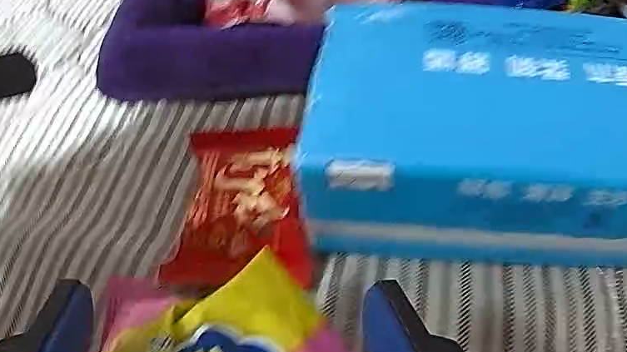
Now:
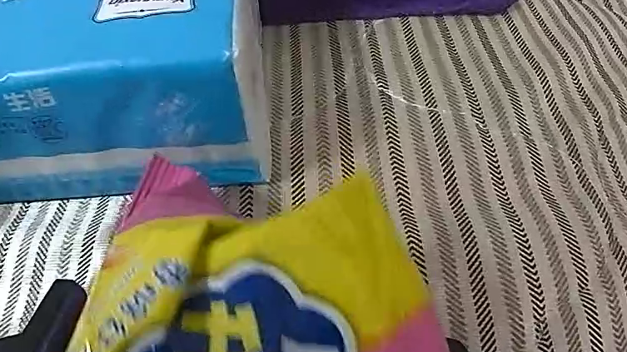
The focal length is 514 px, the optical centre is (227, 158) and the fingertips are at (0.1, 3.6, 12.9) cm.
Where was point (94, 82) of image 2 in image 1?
out of view
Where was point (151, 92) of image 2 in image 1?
out of view
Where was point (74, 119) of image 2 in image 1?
[618, 215]
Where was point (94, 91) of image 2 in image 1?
out of view
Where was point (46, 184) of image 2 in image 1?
[545, 254]
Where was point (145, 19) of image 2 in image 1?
out of view
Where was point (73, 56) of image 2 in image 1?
out of view
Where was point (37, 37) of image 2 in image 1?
[607, 138]
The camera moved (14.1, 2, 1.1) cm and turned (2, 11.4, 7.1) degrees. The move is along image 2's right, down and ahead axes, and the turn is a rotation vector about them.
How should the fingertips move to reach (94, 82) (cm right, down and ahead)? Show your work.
Same point in image 1: out of view, so can't triangulate
Depth ≈ 12.5 cm
Right of the camera = (x − centre x) × depth ÷ focal length = (94 − 227) × 12.5 ÷ 514 = -3.2 cm
Down from the camera = (y − centre y) × depth ÷ focal length = (82 − 158) × 12.5 ÷ 514 = -1.8 cm
From the fingertips = (right, down, depth) − fingertips = (-3.2, -1.8, 12.5) − (0.1, 3.6, 12.9) = (-3.3, -5.4, -0.4) cm
Between the fingers? no
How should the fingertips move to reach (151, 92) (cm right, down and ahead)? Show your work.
Same point in image 1: out of view, so can't triangulate
Depth ≈ 12.6 cm
Right of the camera = (x − centre x) × depth ÷ focal length = (151 − 227) × 12.6 ÷ 514 = -1.9 cm
Down from the camera = (y − centre y) × depth ÷ focal length = (92 − 158) × 12.6 ÷ 514 = -1.6 cm
From the fingertips = (right, down, depth) − fingertips = (-1.9, -1.6, 12.6) − (0.1, 3.6, 12.9) = (-2.0, -5.2, -0.3) cm
Between the fingers? no
